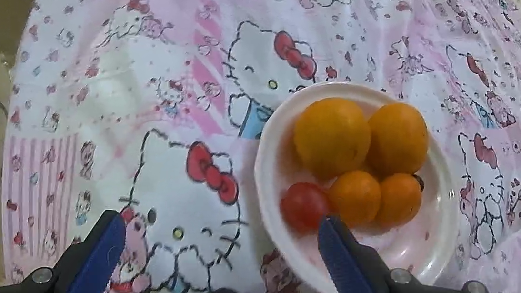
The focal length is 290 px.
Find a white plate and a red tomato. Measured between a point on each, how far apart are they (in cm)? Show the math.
White plate: at (421, 246), depth ≈ 19.6 cm
Red tomato: at (304, 203), depth ≈ 19.0 cm
Gap in the image plane ≈ 12.5 cm
Depth gap = 19.6 - 19.0 = 0.6 cm
Straight-line distance = √(gap in the image plane² + depth gap²) = √(12.5² + 0.6²) = 12.5 cm
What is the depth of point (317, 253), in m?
0.191
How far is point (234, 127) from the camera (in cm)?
22.6
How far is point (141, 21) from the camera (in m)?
0.245
